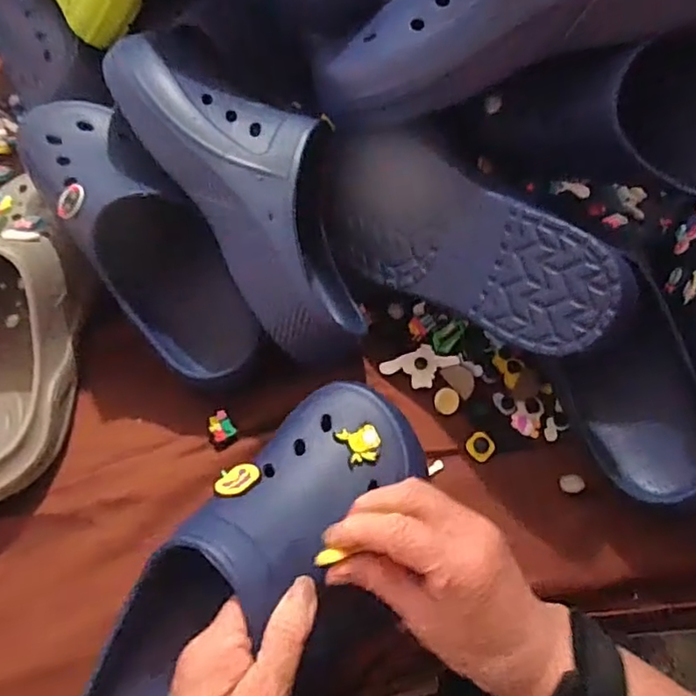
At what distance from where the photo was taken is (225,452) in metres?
0.447

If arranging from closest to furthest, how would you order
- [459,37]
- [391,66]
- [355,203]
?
[459,37] → [391,66] → [355,203]

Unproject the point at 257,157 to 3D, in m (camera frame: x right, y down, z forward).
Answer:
(-0.063, -0.135, 0.416)

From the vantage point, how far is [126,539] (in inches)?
16.89

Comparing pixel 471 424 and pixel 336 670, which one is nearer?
pixel 336 670

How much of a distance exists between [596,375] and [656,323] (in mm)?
56

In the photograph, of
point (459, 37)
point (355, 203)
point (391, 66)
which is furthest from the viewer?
point (355, 203)

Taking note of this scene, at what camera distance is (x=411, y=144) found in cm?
41.0

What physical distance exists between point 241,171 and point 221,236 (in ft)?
0.154

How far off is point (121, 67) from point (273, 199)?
149 mm

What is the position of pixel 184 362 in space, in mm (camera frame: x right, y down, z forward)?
(-118, 9, 455)

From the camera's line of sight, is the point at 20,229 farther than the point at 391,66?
Yes

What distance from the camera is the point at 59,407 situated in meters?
0.450

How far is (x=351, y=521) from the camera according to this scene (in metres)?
0.316

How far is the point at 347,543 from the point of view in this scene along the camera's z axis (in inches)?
12.34

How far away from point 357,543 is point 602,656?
0.137 meters

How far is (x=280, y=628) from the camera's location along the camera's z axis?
1.012 feet

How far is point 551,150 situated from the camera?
45.3cm

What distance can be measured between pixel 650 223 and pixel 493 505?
283mm

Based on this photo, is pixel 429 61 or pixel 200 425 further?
pixel 200 425

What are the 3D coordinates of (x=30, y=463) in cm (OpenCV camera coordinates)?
(-20.8, 7.4, 42.7)

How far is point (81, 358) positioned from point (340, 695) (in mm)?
303

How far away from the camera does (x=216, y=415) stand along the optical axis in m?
0.461
